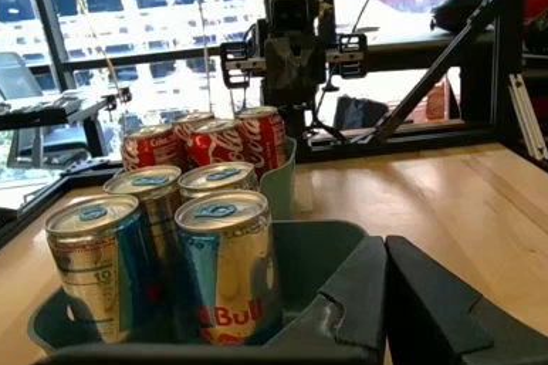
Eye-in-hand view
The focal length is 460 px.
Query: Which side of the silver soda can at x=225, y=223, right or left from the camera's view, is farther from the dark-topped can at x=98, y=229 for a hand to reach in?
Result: right
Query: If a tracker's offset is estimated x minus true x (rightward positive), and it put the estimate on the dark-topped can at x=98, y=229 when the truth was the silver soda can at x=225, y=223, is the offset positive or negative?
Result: negative
